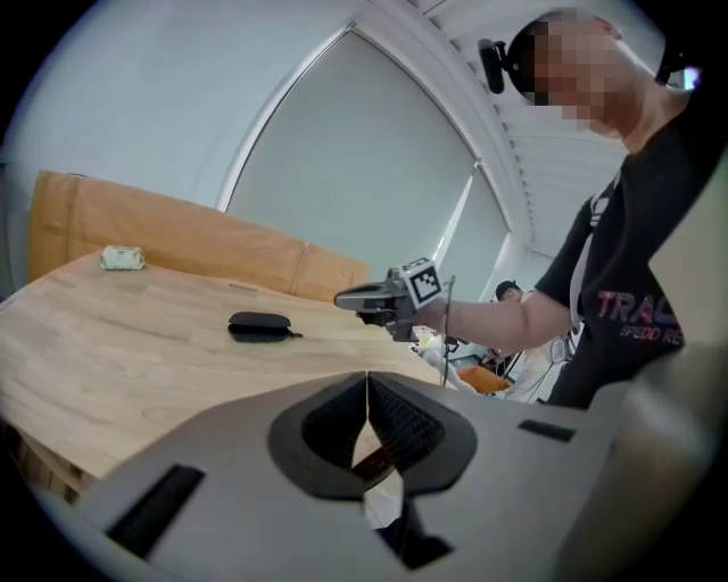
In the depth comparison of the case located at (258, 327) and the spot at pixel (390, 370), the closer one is the case located at (258, 327).
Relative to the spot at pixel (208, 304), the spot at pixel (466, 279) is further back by one hundred eighty-three centimetres.
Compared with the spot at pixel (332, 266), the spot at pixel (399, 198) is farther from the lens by thirty-three centimetres.
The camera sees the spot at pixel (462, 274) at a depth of two hundred fourteen centimetres.
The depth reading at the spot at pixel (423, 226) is one hundred forty-seven centimetres.
